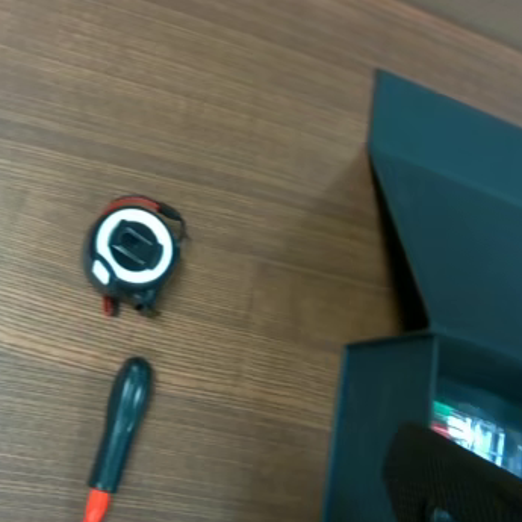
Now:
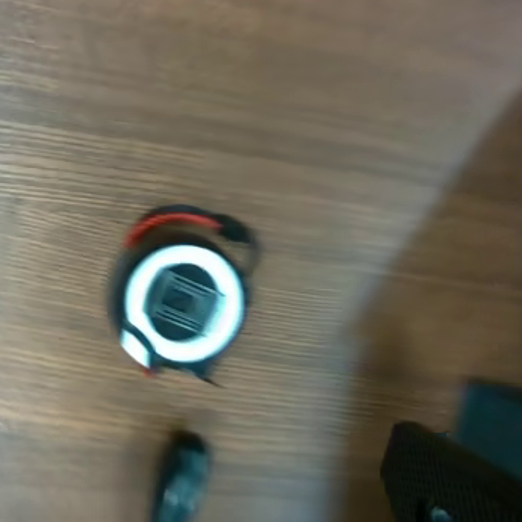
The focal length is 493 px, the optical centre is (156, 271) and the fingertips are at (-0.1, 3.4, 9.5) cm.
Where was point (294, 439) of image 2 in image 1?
[216, 379]
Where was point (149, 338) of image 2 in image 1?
[110, 264]
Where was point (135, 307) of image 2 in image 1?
[102, 243]
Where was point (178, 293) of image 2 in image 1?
[131, 237]
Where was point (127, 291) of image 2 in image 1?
[99, 233]
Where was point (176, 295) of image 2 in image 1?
[130, 239]
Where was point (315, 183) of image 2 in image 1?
[225, 200]
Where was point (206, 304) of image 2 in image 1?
[150, 249]
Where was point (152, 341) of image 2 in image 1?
[112, 266]
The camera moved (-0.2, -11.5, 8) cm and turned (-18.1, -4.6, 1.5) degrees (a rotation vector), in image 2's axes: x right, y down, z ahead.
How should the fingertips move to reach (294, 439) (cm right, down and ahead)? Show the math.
In image 1: (216, 379)
Lens distortion: small
Without the rotation = (216, 379) rotated by (18.1, 4.6, -1.5) degrees = (256, 220)
Shift in y = 220 - 439 = -219 px
Pixels from centre = 220 - 271 = -51 px
Depth = (focal length × move down - pixels from centre × move ahead) / shift = (493 × (-11.5) - (-51) × 8) / (-219) = (-5669.5 - (-408)) / (-219) = -5261.5 / (-219) = 24.0 cm
Right of the camera = (x - centre x) × depth / focal length = (294 - 156) × 24.0 / 493 = 6.7 cm
Down from the camera = (y - centre y) × depth / focal length = (439 - 271) × 24.0 / 493 = 8.2 cm
Offset = (right, down, depth) - fingertips = (6.7, 8.2, 24.0) - (-0.1, 3.4, 9.5) = (6.8, 4.8, 14.5) cm
Between the fingers? no
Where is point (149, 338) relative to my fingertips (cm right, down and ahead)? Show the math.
In image 1: (110, 264)
Lens distortion: small
Without the rotation = (110, 264) rotated by (18.1, 4.6, -1.5) degrees = (146, 103)
Shift in y = 103 - 338 = -235 px
Pixels from centre = 103 - 271 = -168 px
Depth = (focal length × move down - pixels from centre × move ahead) / shift = (493 × (-11.5) - (-168) × 8) / (-235) = (-5669.5 - (-1344)) / (-235) = -4325.5 / (-235) = 18.4 cm
Right of the camera = (x - centre x) × depth / focal length = (149 - 156) × 18.4 / 493 = -0.3 cm
Down from the camera = (y - centre y) × depth / focal length = (338 - 271) × 18.4 / 493 = 2.5 cm
Offset = (right, down, depth) - fingertips = (-0.3, 2.5, 18.4) - (-0.1, 3.4, 9.5) = (-0.2, -0.9, 8.9) cm
Between the fingers? no
